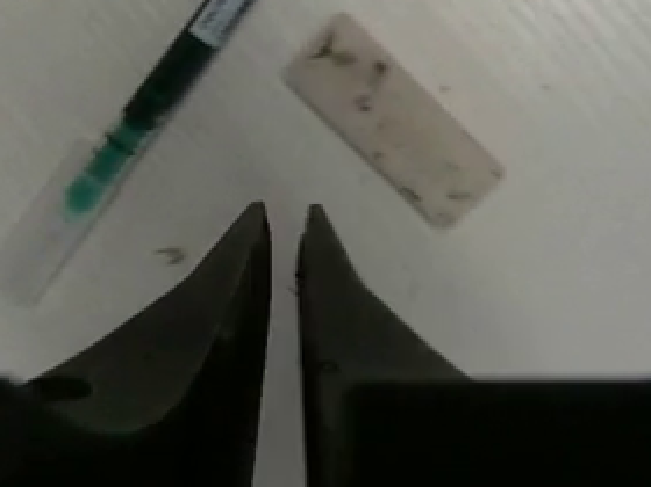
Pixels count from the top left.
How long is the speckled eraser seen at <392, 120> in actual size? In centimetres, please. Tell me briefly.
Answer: close to 5.6 cm
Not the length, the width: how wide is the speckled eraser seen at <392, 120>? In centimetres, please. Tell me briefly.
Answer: About 2.3 cm.
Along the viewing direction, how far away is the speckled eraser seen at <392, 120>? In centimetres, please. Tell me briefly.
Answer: 21.6 cm or so.
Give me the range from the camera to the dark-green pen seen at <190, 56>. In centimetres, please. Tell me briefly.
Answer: 21.6 cm from the camera.
